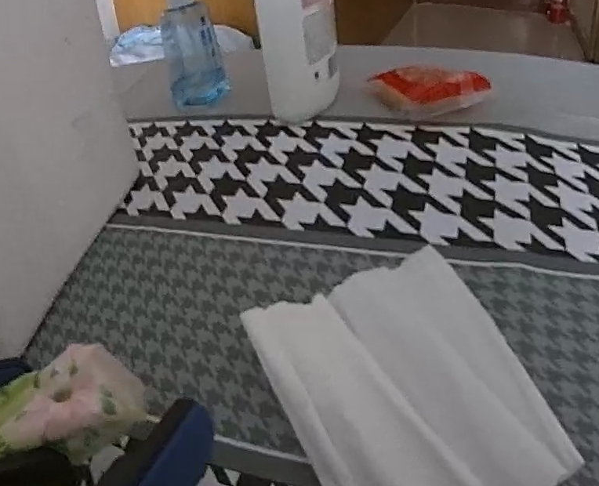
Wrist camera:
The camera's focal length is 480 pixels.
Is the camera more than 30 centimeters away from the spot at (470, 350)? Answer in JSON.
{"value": false}
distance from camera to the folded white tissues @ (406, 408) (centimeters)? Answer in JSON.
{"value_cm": 14.2}
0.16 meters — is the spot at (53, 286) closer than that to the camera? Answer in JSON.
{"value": false}
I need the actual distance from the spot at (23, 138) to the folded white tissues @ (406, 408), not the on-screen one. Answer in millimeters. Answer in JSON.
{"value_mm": 209}
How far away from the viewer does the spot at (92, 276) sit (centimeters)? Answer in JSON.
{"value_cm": 24.5}
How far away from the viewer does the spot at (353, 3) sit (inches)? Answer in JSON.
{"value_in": 81.9}
